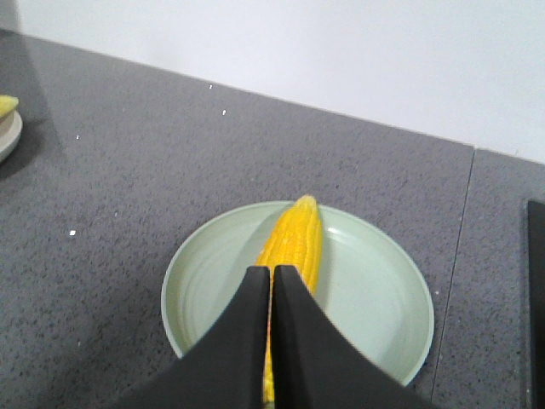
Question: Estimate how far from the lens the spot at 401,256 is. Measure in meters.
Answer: 0.366 m

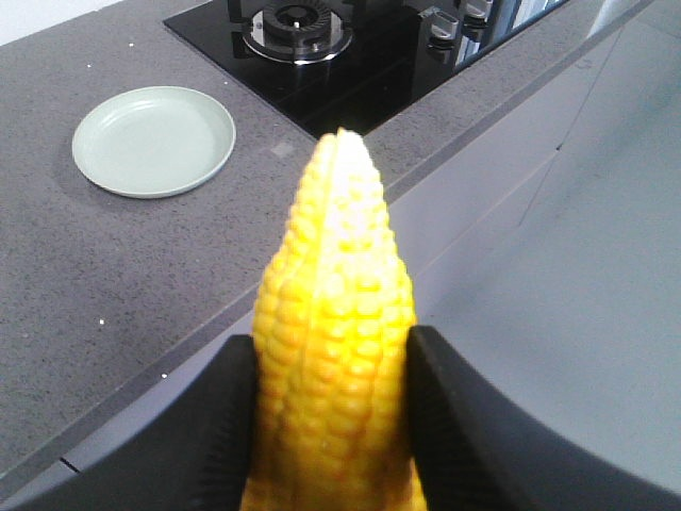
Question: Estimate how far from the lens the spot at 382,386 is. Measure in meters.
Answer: 0.107 m

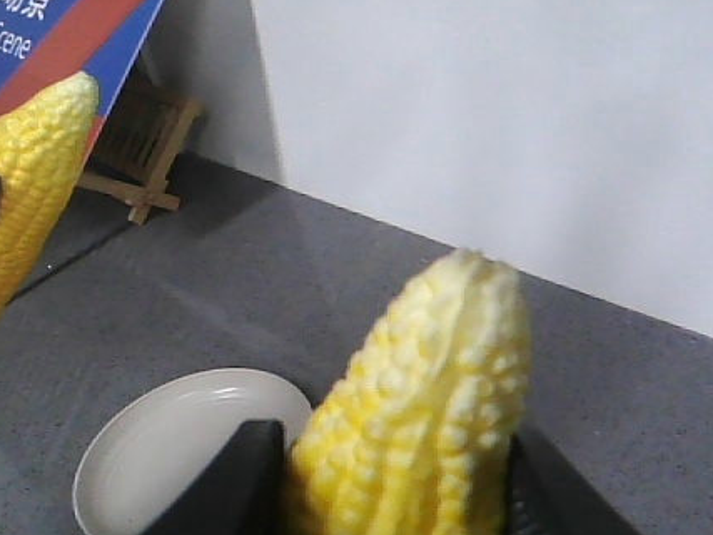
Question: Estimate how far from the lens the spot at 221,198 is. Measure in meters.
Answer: 1.045 m

